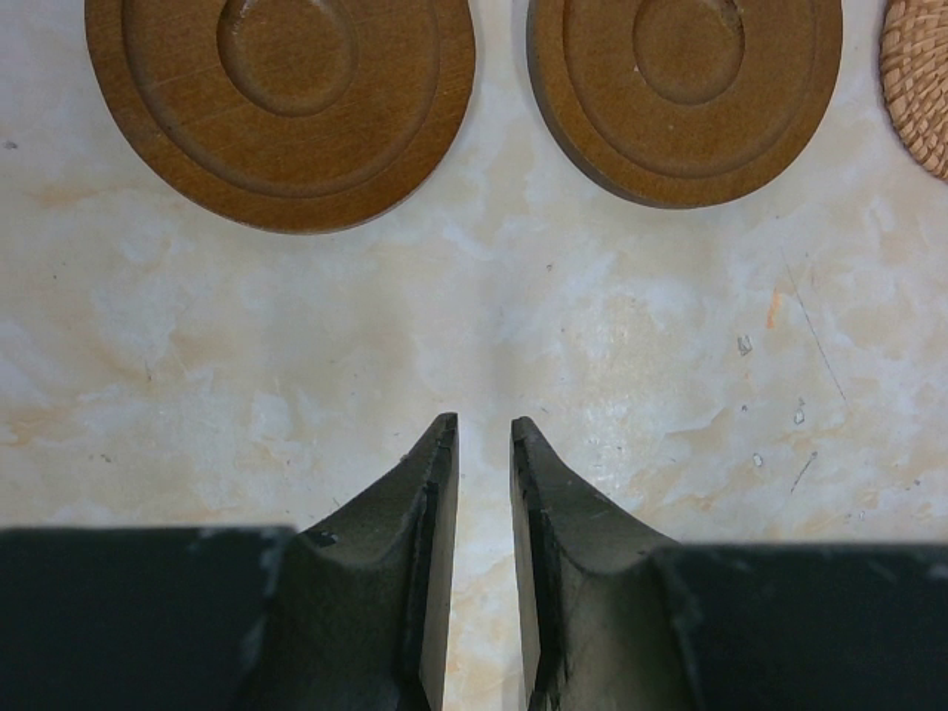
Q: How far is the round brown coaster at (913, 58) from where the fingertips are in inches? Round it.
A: About 8 inches.
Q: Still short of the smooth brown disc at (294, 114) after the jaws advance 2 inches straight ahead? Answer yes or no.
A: Yes.
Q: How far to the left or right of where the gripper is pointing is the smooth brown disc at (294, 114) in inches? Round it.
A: Looks like 2 inches left.
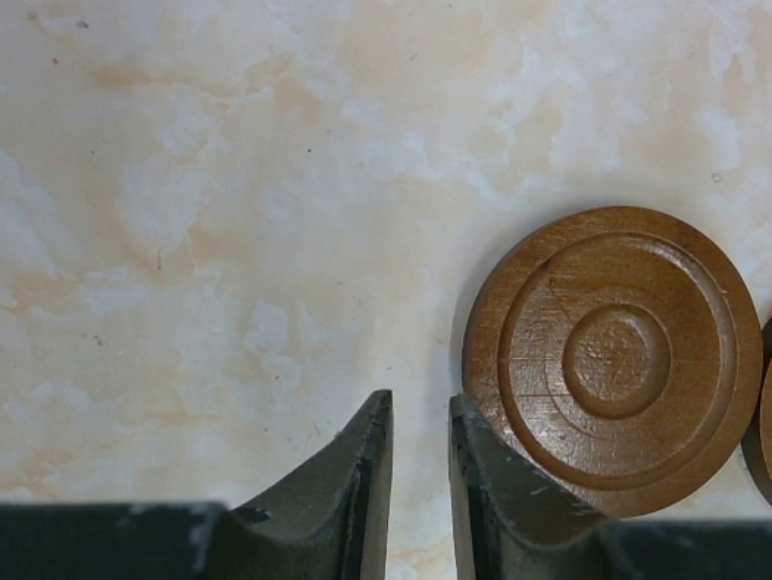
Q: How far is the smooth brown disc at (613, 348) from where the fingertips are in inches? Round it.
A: About 3 inches.
